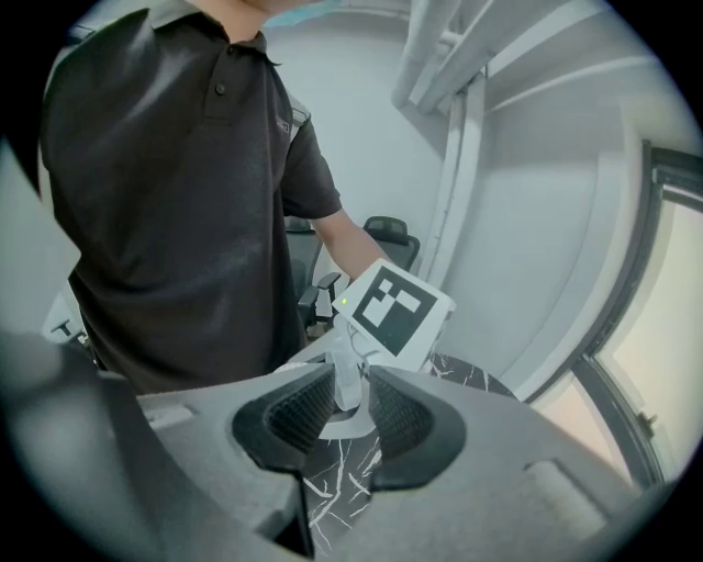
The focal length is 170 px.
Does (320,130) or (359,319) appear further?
(320,130)

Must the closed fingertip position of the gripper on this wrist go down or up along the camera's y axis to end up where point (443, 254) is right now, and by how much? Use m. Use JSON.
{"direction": "up", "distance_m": 0.211}

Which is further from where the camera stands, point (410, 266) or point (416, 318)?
point (410, 266)

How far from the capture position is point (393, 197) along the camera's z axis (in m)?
1.118

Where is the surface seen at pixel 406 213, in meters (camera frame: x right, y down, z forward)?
(0.401, -0.526, 1.161)

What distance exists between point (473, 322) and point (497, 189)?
709mm

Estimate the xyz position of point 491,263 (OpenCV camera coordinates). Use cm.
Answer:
(67.9, -9.5, 67.5)

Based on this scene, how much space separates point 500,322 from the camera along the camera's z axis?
0.576 metres

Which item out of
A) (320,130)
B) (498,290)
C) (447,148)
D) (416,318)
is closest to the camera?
(416,318)

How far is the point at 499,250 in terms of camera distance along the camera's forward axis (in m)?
0.628

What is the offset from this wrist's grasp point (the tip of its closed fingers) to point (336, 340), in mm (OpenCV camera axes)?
(-11, 8, 61)

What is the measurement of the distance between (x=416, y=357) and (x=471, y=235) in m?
1.051

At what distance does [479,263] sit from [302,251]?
44.42 inches

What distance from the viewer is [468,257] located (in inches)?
34.09

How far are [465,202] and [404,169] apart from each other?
58.4 centimetres

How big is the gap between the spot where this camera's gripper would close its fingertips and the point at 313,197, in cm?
28.2

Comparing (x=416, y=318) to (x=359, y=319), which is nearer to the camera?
(x=416, y=318)

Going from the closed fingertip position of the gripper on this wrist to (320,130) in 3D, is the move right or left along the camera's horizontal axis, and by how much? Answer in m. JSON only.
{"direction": "left", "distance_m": 0.233}

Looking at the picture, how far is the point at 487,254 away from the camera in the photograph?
712mm

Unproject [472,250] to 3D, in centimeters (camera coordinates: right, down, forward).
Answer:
(68.9, -18.8, 82.9)

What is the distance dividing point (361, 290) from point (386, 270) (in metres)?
0.026

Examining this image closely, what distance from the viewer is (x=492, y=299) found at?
0.646 meters

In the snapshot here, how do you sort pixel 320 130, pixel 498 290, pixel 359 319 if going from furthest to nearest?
pixel 320 130
pixel 498 290
pixel 359 319

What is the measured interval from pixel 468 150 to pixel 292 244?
1203 mm

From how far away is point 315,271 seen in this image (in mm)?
1349

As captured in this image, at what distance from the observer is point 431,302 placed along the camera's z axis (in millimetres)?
102

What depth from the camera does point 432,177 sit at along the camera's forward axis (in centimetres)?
103.0
